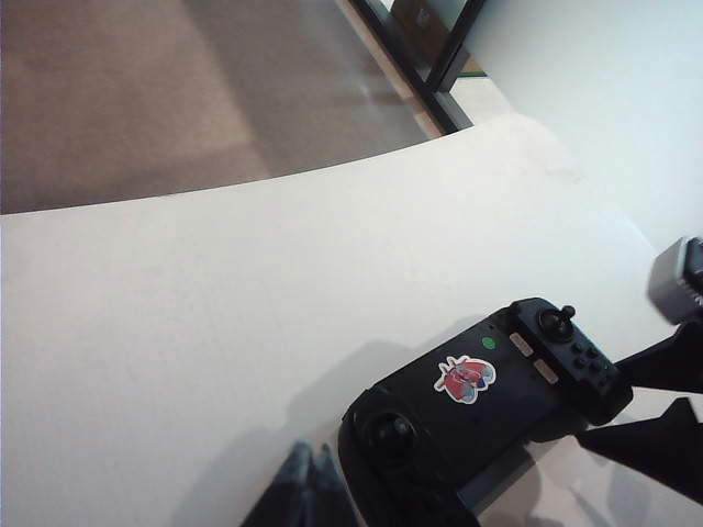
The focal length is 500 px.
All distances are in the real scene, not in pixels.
> Distance, point (227, 411) to point (10, 464)? Use a full sentence.
The real-world distance between point (227, 411) and point (10, 464) is approximately 114 mm.
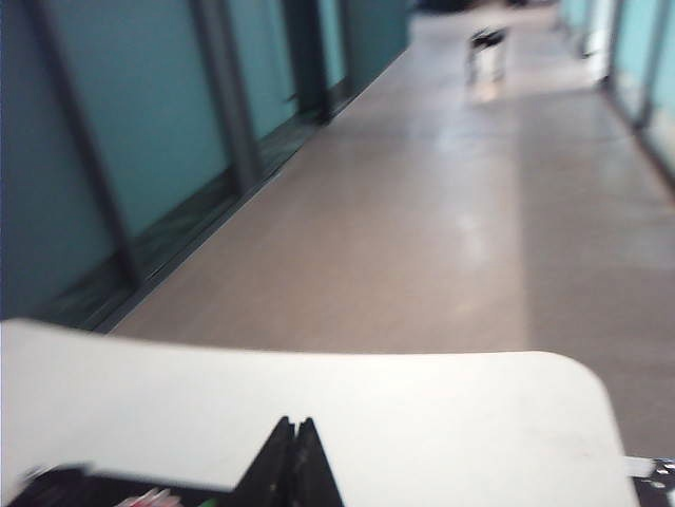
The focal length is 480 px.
> Distance, point (582, 462) to point (37, 445)? Use a full sentence.
The real-world distance between point (582, 462) and point (37, 445) is approximately 459 mm.
